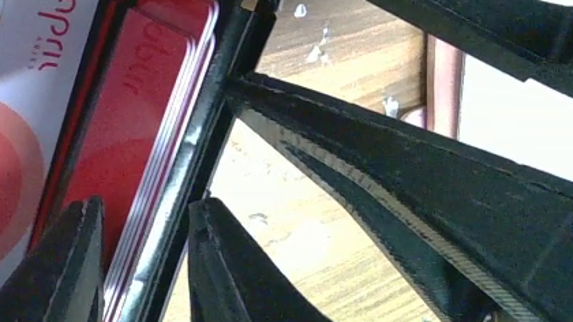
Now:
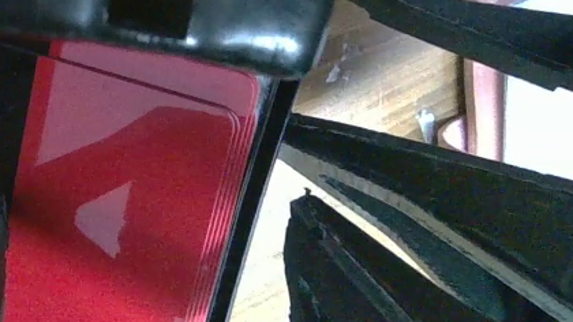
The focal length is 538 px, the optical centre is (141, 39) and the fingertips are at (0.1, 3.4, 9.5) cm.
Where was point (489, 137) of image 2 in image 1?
[445, 126]
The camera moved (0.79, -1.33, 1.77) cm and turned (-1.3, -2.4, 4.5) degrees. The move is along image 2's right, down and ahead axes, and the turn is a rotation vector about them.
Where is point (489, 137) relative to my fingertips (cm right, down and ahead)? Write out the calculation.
Match in image 1: (445, 126)
Lens distortion: small
With the camera's turn undone = (445, 126) rotated by (1.3, 2.4, -4.5) degrees = (480, 90)
Shift in y = 90 - 137 = -47 px
Pixels from centre = 90 - 39 = 51 px
Depth = (focal length * move down - pixels from centre * move ahead) / shift = (538 * (-1.33) - 51 * 1.77) / (-47) = (-715.54 - 90.27) / (-47) = -805.81 / (-47) = 17.1 cm
Right of the camera = (x - centre x) * depth / focal length = (489 - 141) * 17.1 / 538 = 11.1 cm
Down from the camera = (y - centre y) * depth / focal length = (137 - 39) * 17.1 / 538 = 3.1 cm
Offset = (right, down, depth) - fingertips = (11.1, 3.1, 17.1) - (0.1, 3.4, 9.5) = (11.0, -0.3, 7.6) cm
If I closed now, would that point be between the fingertips? no
